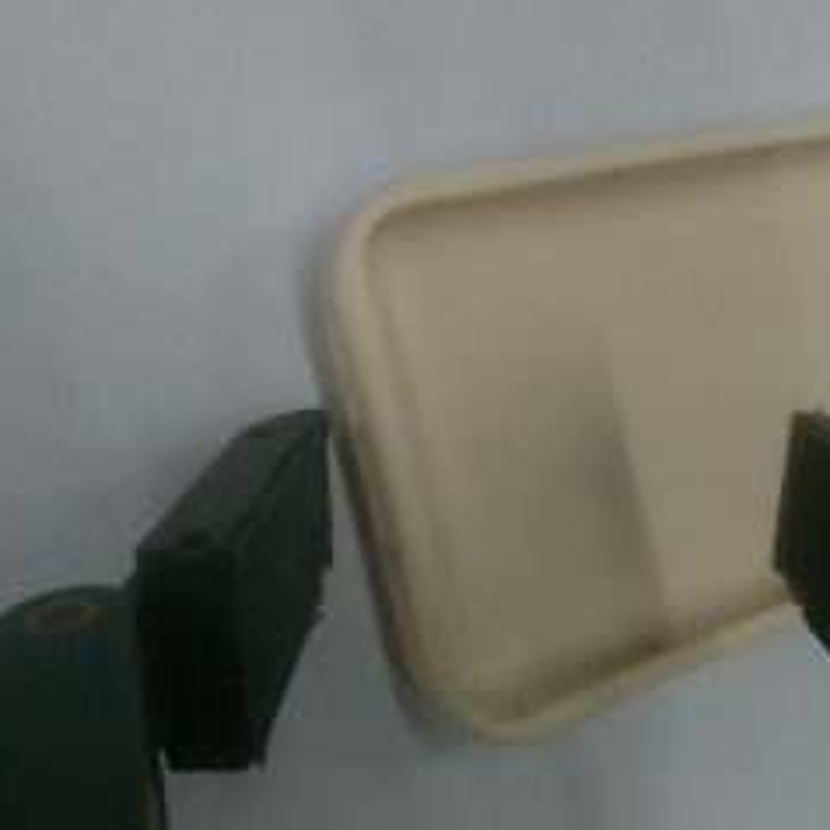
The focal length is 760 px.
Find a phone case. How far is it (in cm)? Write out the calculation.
Pixel: (726, 341)
Edges: (700, 136), (774, 625)
Apparent size = √((774 − 700)² + (625 − 136)²) = 495 px
Real size ≈ 8.9 cm
Distance from the camera = focal length × real size ÷ apparent size = 760 × 8.9 ÷ 495 = 13.7 cm
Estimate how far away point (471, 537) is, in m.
0.122
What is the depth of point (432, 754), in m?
0.120
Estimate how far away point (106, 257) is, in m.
0.103
